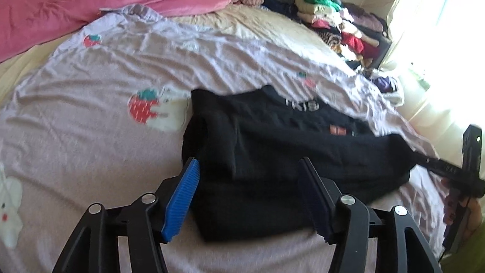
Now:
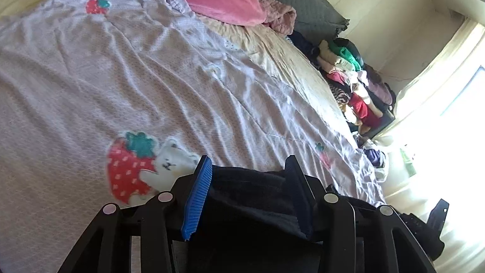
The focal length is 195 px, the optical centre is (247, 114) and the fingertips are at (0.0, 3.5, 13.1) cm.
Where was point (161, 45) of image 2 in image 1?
[146, 44]
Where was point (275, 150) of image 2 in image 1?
[251, 80]
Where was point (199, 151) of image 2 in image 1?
[187, 89]
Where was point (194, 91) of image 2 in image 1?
[177, 60]
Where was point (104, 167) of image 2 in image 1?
[127, 111]
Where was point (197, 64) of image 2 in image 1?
[175, 46]
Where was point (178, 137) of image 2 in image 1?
[171, 85]
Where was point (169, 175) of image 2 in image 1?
[168, 105]
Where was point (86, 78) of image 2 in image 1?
[105, 76]
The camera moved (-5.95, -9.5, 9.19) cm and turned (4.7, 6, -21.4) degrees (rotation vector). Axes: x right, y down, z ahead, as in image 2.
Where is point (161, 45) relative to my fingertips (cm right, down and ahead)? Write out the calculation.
Match in image 1: (146, 44)
Lens distortion: too large to triangulate
Depth ≈ 28.0 cm
Right of the camera ≈ -13.9 cm
Down from the camera ≈ -11.2 cm
Offset = (right, down, depth) - fingertips = (-13.9, -11.2, 28.0) - (0.0, 3.5, 13.1) = (-13.9, -14.7, 14.9) cm
Would closing now pinch that exact spot? no
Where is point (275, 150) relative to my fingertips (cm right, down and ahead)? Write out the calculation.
Match in image 1: (251, 80)
Lens distortion: small
Without the rotation = (251, 80) rotated by (-4.7, -6, 21.4) degrees = (240, 96)
Disparity in y = 96 - 150 = -54 px
Pixels from centre = 96 - 114 = -18 px
Depth = (focal length × move down - pixels from centre × move ahead) / disparity = (195 × (-9.5) - (-18) × 9.19) / (-54) = (-1852.5 - (-165.42)) / (-54) = -1687.08 / (-54) = 31.2 cm
Right of the camera = (x - centre x) × depth / focal length = (275 - 247) × 31.2 / 195 = 4.5 cm
Down from the camera = (y - centre y) × depth / focal length = (150 - 114) × 31.2 / 195 = 5.8 cm
Offset = (right, down, depth) - fingertips = (4.5, 5.8, 31.2) - (0.0, 3.5, 13.1) = (4.5, 2.3, 18.1) cm
Would closing now pinch that exact spot? no
